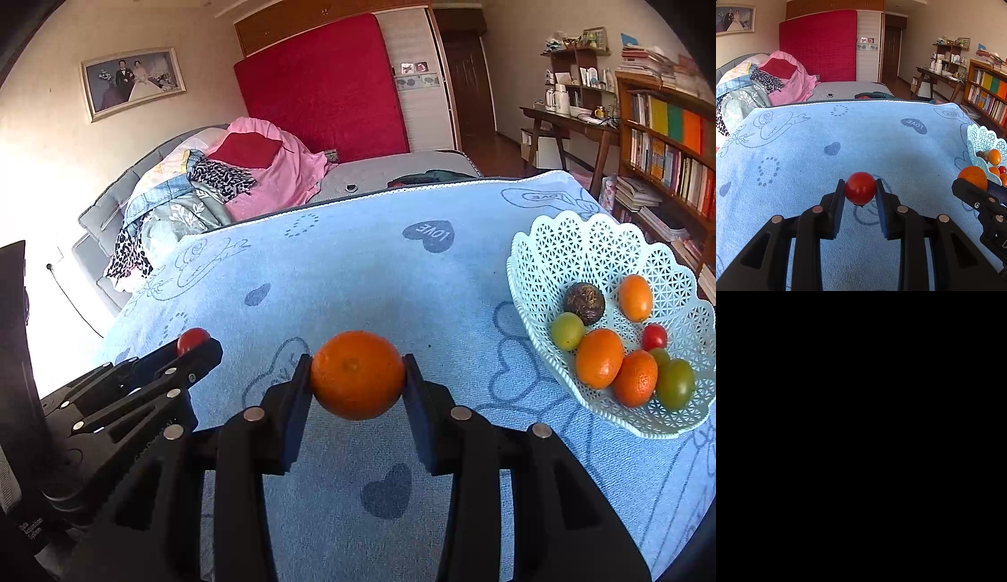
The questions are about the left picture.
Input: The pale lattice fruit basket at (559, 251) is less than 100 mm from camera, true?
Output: No
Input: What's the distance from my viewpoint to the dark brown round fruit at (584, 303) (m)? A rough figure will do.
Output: 0.16 m
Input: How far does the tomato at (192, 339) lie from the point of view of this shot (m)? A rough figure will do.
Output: 0.16 m
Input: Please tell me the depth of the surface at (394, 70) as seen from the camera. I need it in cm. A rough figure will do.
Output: 233 cm
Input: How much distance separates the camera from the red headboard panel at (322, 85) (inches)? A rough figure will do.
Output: 92 in
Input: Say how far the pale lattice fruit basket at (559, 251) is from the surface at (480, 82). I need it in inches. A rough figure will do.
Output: 215 in
